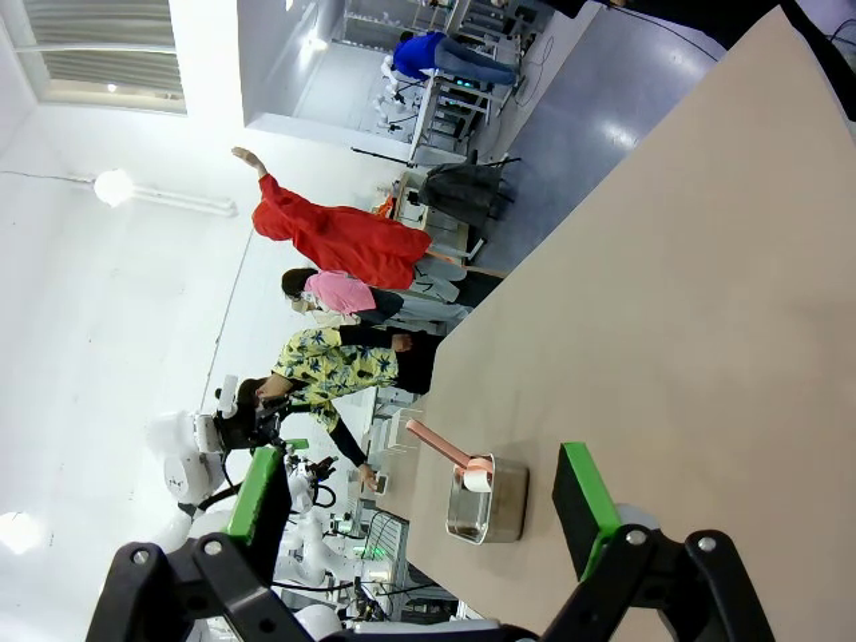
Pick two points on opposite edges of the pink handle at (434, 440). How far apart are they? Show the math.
Physical span ≈ 10.8 cm
Endpoints: (407, 422), (468, 463)
Apparent span = √((468 - 407)² + (463 - 422)²) = 73 px
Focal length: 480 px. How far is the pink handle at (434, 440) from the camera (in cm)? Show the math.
Distance = focal length × physical span / apparent span = 480 × 10.8 / 73 = 71.0 cm
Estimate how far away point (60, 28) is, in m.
2.520
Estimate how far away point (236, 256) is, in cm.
457.0
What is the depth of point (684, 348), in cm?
39.3
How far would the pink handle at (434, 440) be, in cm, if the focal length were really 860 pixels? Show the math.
Distance = focal length × physical span / apparent span = 860 × 10.8 / 73 = 127.2 cm
